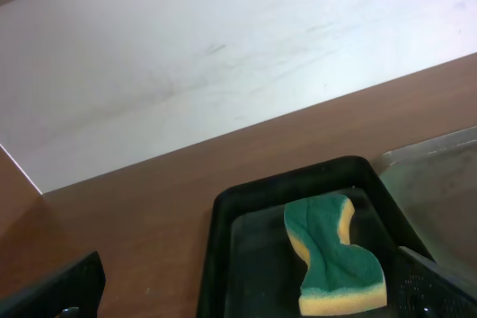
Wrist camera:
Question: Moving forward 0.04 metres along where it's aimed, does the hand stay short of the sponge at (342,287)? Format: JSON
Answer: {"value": true}

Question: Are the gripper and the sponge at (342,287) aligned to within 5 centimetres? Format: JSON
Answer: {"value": false}

